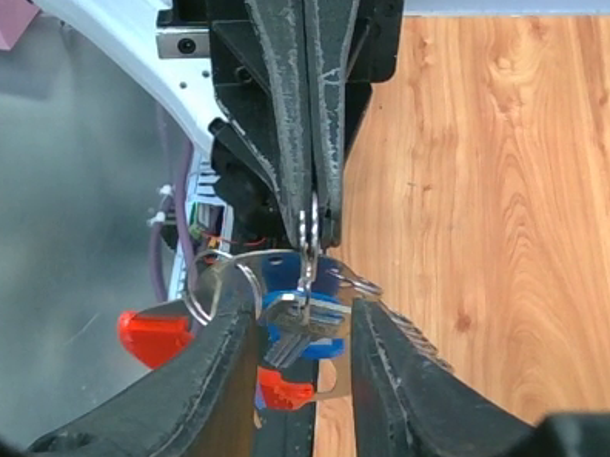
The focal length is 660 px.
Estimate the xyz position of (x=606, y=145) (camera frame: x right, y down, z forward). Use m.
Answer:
(0.277, -0.076, 0.607)

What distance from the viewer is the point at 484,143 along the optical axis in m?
0.618

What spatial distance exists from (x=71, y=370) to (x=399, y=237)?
0.297 metres

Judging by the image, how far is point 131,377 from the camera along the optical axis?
0.532 m

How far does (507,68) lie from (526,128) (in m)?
0.075

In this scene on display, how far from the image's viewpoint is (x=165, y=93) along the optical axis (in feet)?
1.573

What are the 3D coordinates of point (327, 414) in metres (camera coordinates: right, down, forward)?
(0.017, 0.144, 0.508)

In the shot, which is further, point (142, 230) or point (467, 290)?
point (142, 230)

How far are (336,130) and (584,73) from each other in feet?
1.891

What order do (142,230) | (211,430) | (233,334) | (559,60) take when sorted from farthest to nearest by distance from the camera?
(559,60)
(142,230)
(233,334)
(211,430)

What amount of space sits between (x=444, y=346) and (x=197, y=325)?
0.377 metres

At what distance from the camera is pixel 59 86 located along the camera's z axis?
0.694 meters

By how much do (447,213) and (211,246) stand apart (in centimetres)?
21.0

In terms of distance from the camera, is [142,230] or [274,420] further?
[142,230]

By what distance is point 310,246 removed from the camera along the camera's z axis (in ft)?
0.515

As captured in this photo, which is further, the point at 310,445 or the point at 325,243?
the point at 310,445

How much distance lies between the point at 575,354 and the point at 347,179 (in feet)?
0.803

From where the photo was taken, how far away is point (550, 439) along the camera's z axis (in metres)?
0.035

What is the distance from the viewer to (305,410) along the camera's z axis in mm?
510

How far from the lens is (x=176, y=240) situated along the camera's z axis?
0.591 metres

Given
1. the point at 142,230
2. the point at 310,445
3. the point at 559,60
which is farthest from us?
the point at 559,60

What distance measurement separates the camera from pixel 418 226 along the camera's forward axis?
1.907 feet

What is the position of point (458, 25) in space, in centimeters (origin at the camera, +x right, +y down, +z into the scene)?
(16.1, -21.3, 69.4)
